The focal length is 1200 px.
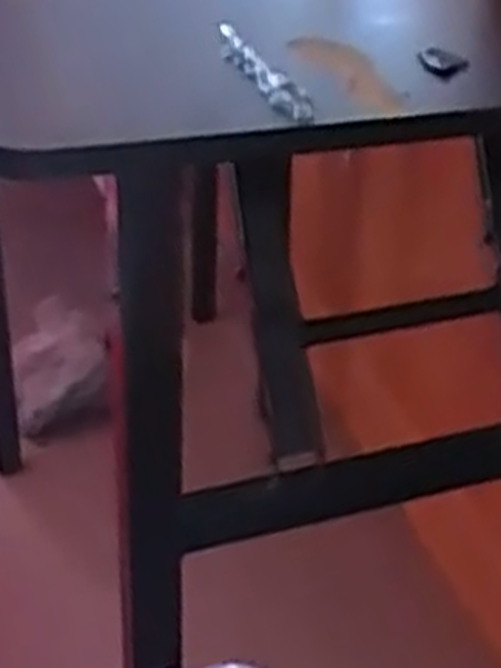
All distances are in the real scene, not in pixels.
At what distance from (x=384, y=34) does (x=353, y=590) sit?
1.736ft

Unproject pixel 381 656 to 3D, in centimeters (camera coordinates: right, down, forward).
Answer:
(8.6, 20.9, 79.5)

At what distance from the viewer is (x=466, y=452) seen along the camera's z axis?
2.479ft

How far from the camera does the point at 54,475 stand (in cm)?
163.2

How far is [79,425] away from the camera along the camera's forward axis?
1.646 m

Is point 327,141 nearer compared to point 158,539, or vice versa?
point 327,141

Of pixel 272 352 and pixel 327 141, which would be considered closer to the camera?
pixel 327 141

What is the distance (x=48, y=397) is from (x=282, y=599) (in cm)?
96.2

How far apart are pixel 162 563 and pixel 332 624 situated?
127mm

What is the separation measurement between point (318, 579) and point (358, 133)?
0.300m

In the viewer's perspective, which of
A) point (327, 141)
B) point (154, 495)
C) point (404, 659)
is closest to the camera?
point (327, 141)

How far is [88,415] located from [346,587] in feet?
3.031

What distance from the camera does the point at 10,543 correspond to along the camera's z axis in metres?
1.639

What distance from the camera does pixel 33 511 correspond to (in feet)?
5.366

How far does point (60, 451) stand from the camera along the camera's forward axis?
1644mm

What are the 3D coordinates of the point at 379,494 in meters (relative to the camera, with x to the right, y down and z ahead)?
(0.080, 0.099, 0.747)

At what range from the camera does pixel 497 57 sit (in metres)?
1.048

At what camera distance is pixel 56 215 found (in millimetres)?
1662

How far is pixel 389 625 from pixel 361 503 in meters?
0.100

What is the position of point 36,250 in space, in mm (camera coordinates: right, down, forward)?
(-289, -115, 1669)

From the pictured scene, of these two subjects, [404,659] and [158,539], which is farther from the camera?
[404,659]

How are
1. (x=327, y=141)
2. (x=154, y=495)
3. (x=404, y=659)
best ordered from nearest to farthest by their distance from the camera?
(x=327, y=141) → (x=154, y=495) → (x=404, y=659)

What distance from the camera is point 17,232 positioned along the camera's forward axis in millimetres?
1679
